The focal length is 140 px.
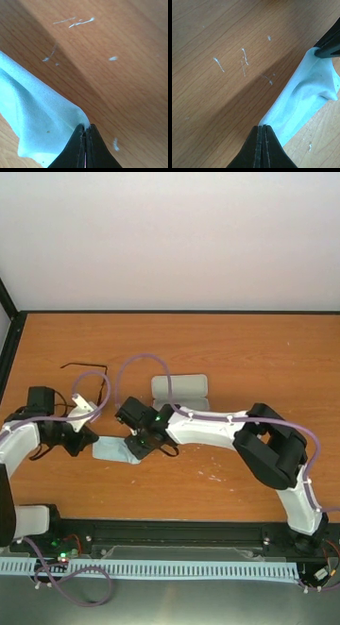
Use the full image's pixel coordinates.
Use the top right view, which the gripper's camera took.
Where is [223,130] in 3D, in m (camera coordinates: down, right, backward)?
(0.046, -0.032, -0.137)

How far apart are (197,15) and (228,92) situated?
95 mm

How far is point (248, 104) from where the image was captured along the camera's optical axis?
0.145 metres

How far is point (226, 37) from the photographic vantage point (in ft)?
0.510

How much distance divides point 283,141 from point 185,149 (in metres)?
0.095

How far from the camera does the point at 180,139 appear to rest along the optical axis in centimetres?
12.9

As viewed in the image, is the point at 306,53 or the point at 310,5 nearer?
the point at 306,53

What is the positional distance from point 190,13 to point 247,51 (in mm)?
75

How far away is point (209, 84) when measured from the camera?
0.468 feet

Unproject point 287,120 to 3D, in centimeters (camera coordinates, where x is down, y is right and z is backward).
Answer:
(3.7, 3.2, -14.0)

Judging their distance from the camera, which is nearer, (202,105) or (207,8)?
(202,105)

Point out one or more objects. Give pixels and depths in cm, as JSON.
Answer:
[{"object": "cloth", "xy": [313, 91], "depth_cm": 14.8}]

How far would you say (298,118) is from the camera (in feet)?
0.480

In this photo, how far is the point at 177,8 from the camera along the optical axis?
5.99 inches

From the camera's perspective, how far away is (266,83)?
0.153 m

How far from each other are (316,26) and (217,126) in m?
0.173

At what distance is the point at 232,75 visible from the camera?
0.148 meters
